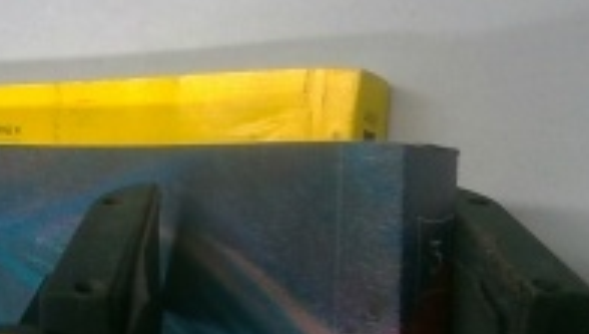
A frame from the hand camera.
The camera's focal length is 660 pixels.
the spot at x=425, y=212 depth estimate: 3.2 inches
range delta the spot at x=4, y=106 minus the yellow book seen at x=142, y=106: 0.9 inches
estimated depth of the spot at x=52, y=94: 5.9 inches
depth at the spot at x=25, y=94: 6.1 inches
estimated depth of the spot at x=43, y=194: 4.3 inches
